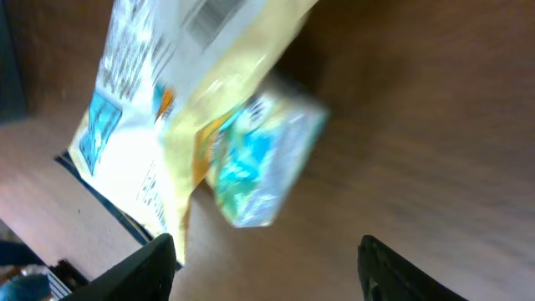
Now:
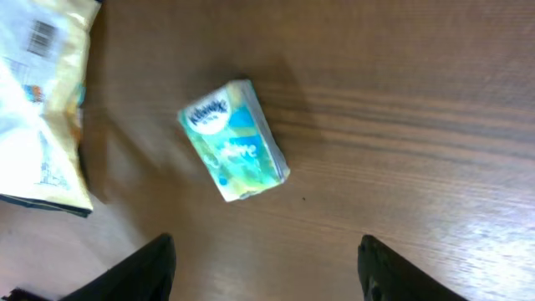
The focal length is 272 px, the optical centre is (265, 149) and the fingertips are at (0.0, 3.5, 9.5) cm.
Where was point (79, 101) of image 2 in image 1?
[227, 125]
